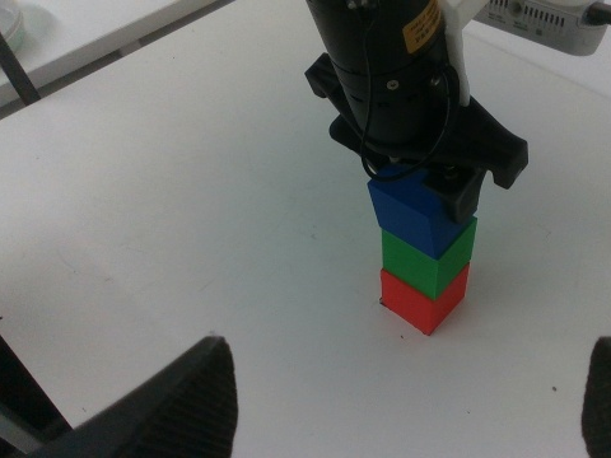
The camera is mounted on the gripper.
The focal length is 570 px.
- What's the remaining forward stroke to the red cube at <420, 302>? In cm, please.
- approx. 29.1 centimetres
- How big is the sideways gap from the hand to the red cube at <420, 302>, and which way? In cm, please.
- right by 2.3 centimetres
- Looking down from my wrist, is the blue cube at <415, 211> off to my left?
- no
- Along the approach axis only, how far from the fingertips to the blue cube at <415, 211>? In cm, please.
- approx. 23.3 centimetres
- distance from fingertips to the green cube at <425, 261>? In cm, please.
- approx. 27.8 centimetres
